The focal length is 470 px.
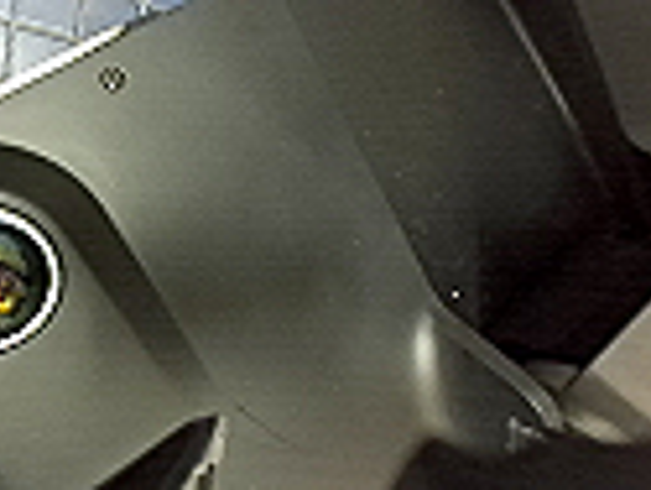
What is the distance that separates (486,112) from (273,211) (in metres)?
0.184

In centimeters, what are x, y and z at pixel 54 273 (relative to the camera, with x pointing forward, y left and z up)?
(16.2, 10.0, -1.0)

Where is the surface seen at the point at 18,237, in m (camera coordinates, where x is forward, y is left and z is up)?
(0.153, 0.107, 0.003)

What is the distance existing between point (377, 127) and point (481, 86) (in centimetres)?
8.7

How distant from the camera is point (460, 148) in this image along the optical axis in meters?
0.313

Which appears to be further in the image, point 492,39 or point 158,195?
point 492,39

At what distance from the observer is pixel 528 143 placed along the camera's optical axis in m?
0.337

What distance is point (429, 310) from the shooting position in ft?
0.831

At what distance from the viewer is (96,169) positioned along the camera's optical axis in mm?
179

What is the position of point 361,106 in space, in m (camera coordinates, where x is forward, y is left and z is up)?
(0.288, -0.021, 0.083)

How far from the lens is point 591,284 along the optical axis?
0.312 metres

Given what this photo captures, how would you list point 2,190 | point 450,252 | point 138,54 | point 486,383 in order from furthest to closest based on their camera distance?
1. point 450,252
2. point 486,383
3. point 138,54
4. point 2,190

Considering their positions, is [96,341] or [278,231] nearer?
[96,341]

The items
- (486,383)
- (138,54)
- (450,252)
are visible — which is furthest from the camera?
(450,252)

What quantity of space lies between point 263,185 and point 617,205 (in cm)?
27.6

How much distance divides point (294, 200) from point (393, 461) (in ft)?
0.475

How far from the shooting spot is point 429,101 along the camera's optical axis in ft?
1.009

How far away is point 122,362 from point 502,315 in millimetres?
233

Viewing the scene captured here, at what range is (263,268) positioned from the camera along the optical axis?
21.2 cm

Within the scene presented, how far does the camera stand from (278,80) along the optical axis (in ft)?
0.718

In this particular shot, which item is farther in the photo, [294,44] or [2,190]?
[294,44]

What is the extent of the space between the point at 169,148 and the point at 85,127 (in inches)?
1.32

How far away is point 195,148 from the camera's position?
0.653 feet
